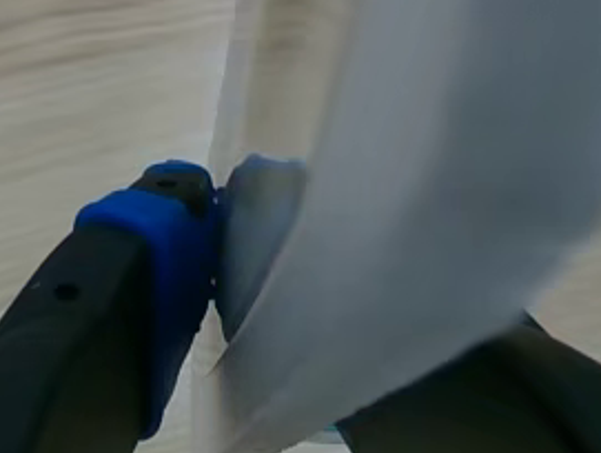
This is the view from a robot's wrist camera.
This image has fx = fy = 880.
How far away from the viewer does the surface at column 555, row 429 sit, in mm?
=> Roughly 98 millimeters from the viewpoint.
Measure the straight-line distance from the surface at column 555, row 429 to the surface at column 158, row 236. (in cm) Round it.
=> They're about 6 centimeters apart.
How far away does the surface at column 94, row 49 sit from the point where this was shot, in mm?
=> About 264 millimeters.
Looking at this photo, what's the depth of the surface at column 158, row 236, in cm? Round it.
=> 13 centimeters, roughly.
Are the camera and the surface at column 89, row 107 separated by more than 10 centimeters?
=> Yes
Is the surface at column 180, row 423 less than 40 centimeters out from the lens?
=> Yes
